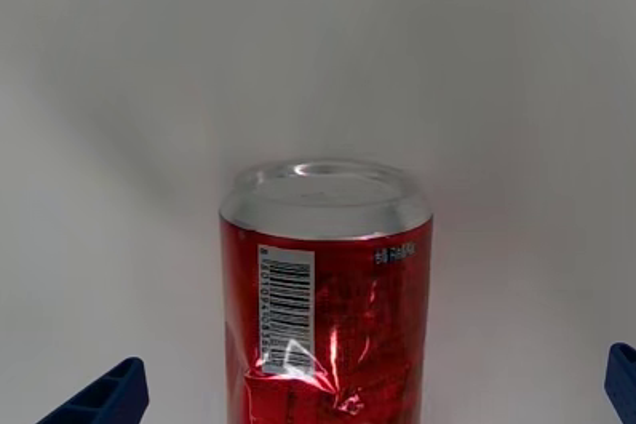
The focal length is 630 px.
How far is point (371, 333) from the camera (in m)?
0.140
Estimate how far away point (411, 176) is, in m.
0.179
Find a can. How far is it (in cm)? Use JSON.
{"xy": [328, 295], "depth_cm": 13.4}
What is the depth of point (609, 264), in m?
0.178
